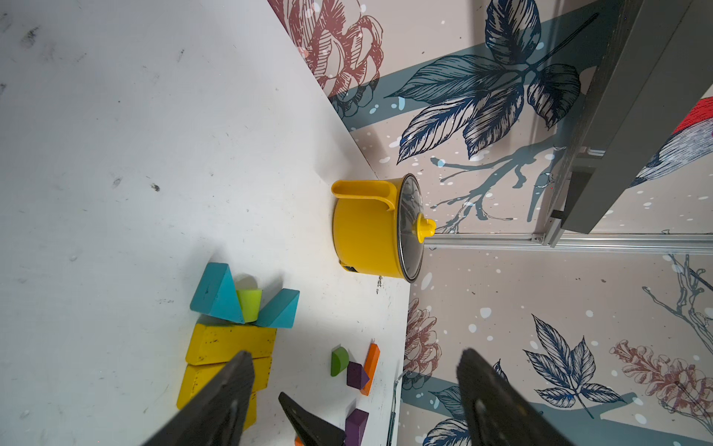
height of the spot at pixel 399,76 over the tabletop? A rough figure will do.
around 11 cm
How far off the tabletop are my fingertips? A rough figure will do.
around 19 cm
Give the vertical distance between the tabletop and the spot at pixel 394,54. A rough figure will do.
around 12 cm
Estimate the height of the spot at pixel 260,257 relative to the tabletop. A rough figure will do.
around 0 cm
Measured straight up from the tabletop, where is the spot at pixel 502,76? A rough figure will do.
around 26 cm
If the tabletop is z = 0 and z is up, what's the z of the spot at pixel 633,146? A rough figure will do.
around 37 cm
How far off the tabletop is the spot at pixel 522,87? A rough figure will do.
around 29 cm
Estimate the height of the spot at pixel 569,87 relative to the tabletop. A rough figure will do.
around 36 cm
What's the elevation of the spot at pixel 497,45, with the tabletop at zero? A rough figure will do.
around 26 cm
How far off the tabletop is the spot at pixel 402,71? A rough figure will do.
around 12 cm
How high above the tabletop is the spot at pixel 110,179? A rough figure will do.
around 0 cm
